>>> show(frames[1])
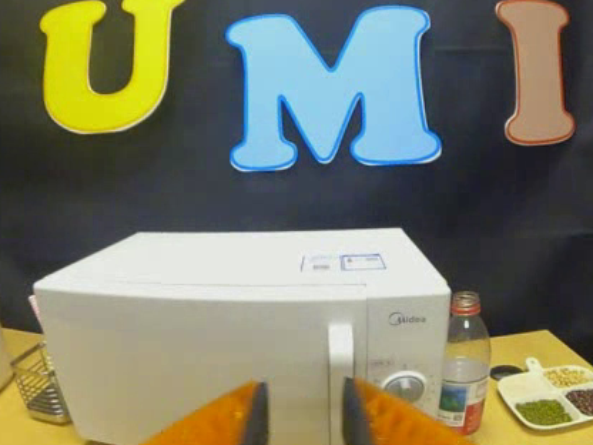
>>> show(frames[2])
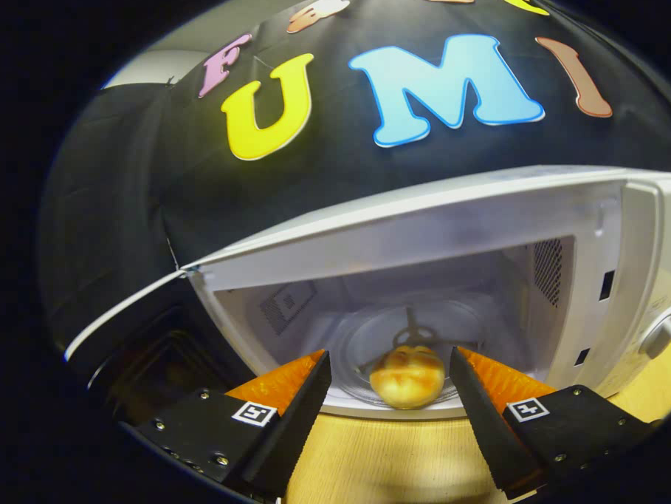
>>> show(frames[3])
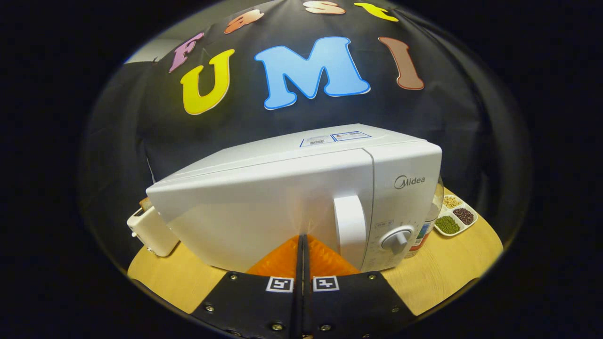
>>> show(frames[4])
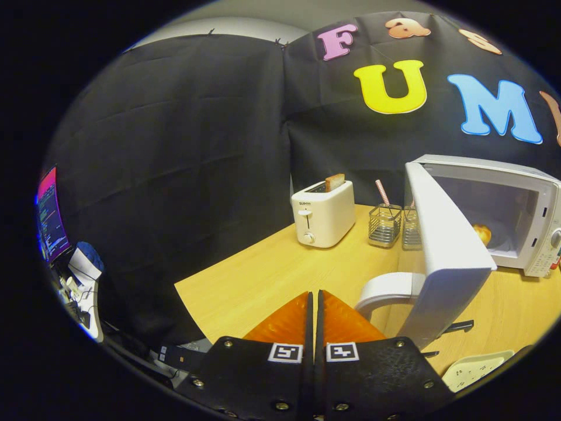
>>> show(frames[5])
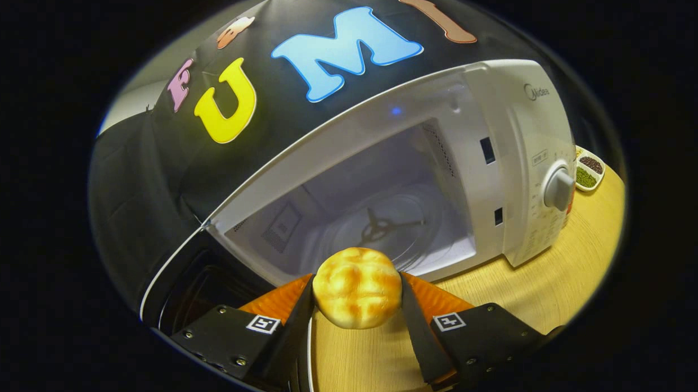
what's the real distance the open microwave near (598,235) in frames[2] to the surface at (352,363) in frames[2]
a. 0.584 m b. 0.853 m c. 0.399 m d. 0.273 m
d. 0.273 m
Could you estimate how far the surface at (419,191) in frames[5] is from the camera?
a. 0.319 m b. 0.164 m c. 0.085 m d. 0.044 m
a. 0.319 m
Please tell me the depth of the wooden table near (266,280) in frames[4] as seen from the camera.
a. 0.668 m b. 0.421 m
b. 0.421 m
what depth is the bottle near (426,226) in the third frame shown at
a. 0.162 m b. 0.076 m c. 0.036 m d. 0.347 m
a. 0.162 m
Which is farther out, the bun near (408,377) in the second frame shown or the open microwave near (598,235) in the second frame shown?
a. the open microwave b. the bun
b. the bun
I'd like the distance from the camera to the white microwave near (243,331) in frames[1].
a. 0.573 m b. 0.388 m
b. 0.388 m
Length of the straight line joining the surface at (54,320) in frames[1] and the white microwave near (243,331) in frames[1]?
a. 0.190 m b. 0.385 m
a. 0.190 m
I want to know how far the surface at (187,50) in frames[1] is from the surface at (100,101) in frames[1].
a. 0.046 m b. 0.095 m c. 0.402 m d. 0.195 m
d. 0.195 m
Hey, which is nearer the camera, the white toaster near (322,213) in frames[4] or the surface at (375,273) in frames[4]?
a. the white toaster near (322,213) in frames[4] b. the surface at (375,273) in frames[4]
b. the surface at (375,273) in frames[4]
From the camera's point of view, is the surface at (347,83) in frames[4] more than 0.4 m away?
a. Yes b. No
a. Yes
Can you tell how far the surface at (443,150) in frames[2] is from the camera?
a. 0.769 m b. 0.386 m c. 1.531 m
b. 0.386 m
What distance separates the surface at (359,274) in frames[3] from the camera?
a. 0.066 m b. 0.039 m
a. 0.066 m
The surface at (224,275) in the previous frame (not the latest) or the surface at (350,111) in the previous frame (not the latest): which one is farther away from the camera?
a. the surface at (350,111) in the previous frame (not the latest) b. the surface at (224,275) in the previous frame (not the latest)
a. the surface at (350,111) in the previous frame (not the latest)
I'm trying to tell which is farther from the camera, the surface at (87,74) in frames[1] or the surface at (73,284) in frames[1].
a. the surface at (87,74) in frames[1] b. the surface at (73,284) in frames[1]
a. the surface at (87,74) in frames[1]
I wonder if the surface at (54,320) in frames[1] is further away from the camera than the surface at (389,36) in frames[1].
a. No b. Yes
a. No
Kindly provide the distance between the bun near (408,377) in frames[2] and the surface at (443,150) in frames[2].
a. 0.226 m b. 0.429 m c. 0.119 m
b. 0.429 m
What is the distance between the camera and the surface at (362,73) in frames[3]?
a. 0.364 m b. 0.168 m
a. 0.364 m
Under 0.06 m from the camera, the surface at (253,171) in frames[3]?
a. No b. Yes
a. No
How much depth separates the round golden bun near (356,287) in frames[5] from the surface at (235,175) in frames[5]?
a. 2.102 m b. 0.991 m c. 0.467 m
c. 0.467 m
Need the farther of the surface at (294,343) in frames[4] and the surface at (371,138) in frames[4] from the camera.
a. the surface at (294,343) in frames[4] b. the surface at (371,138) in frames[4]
b. the surface at (371,138) in frames[4]
